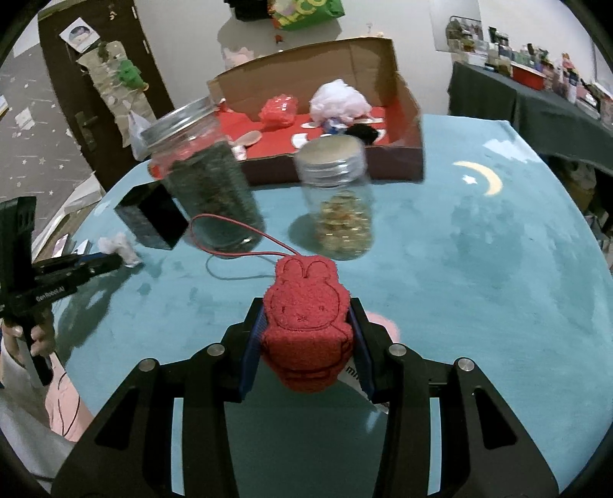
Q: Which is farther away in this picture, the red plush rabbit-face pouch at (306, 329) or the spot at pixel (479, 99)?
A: spot at pixel (479, 99)
